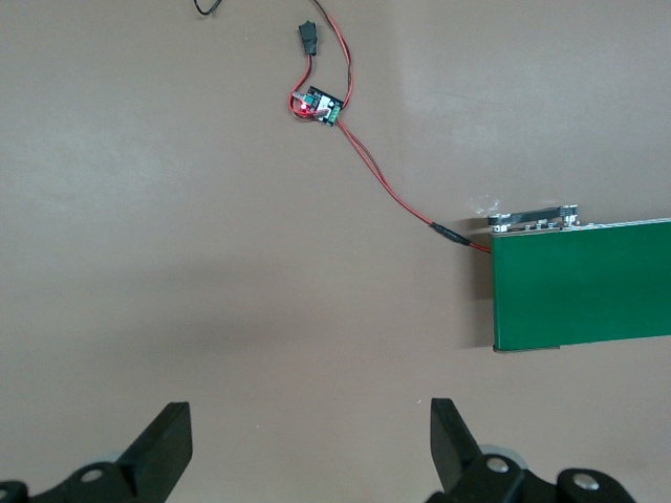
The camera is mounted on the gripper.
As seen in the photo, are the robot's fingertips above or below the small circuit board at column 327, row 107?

Below

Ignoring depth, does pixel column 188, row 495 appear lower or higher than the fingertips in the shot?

Lower

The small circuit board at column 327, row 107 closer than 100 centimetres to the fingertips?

Yes

